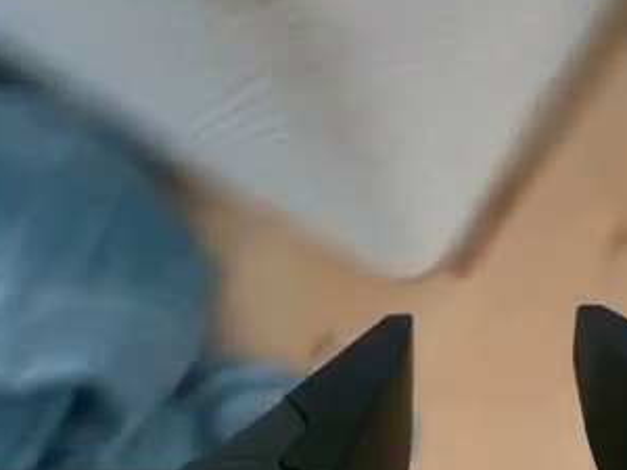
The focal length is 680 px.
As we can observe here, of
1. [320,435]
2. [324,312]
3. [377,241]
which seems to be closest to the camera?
[320,435]

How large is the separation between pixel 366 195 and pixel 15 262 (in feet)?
0.47

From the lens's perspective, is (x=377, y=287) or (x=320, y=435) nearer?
(x=320, y=435)

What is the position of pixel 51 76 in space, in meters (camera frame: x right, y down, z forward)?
(-0.118, -0.073, 0.334)

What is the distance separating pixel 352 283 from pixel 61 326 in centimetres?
12.1

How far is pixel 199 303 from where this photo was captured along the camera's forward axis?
31.3 centimetres

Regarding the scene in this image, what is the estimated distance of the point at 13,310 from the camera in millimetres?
258

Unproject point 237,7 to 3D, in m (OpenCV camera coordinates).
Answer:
(-0.015, -0.046, 0.140)

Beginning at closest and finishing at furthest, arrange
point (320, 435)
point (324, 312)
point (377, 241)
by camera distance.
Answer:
1. point (320, 435)
2. point (377, 241)
3. point (324, 312)

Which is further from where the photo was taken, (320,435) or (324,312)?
(324,312)

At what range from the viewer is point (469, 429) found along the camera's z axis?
272 millimetres

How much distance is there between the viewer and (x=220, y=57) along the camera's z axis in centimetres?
17.5

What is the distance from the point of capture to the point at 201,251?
0.34 m

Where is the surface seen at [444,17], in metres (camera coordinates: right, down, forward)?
(0.036, -0.060, 0.184)

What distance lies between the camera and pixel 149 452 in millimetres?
272

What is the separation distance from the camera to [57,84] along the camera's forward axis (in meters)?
0.34

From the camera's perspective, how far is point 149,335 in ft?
0.92

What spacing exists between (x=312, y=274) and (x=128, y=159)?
9.9 cm

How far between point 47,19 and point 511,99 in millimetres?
175

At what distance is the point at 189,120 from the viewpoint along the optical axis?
26.0 centimetres

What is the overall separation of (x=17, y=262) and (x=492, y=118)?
0.628ft

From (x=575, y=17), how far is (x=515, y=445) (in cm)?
19.5
